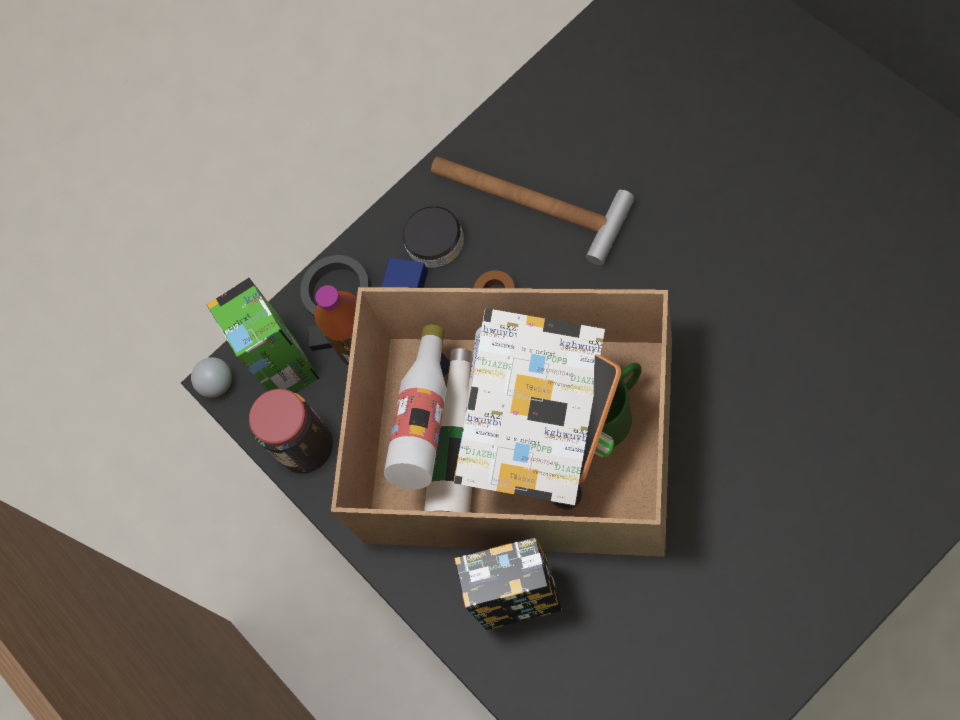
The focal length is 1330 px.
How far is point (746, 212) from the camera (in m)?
1.870
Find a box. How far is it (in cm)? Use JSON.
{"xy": [261, 338], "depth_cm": 171.4}
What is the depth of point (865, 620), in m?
1.647
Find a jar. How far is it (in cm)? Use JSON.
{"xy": [290, 431], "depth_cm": 171.4}
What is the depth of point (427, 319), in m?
1.806
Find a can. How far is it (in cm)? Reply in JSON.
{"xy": [433, 236], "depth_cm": 189.7}
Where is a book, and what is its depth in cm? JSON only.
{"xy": [529, 406], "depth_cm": 164.7}
